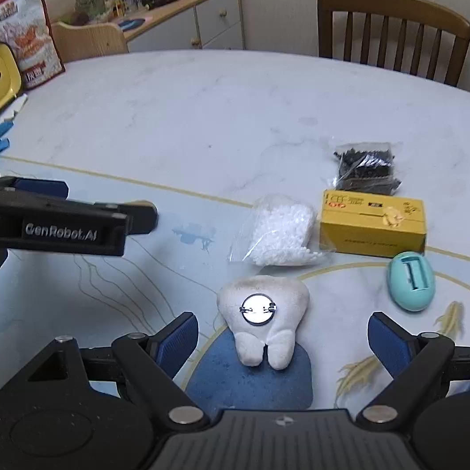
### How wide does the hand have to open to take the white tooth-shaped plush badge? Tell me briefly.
Roughly 0.043 metres.

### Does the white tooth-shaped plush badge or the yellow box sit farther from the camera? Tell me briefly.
The yellow box is more distant.

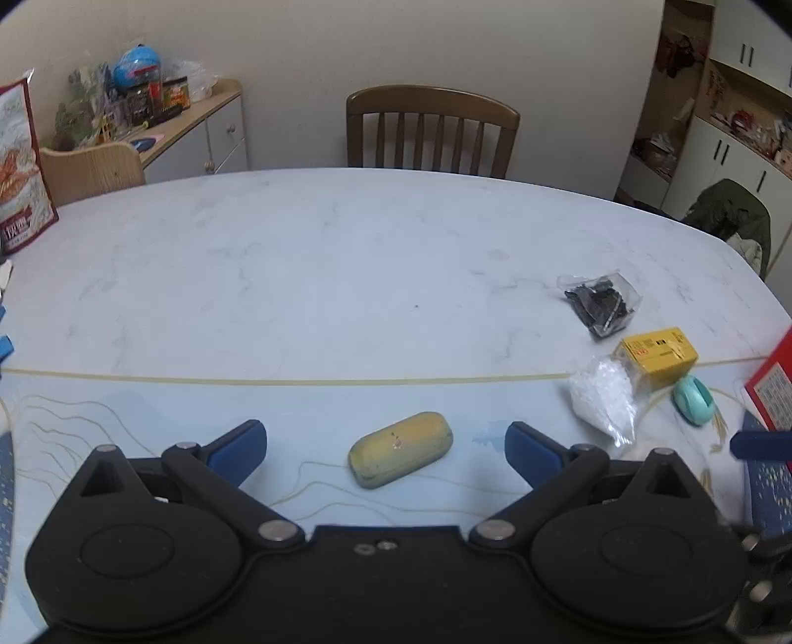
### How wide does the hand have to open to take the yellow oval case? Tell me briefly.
Roughly 0.025 metres.

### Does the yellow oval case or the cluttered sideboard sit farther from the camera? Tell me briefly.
The cluttered sideboard is more distant.

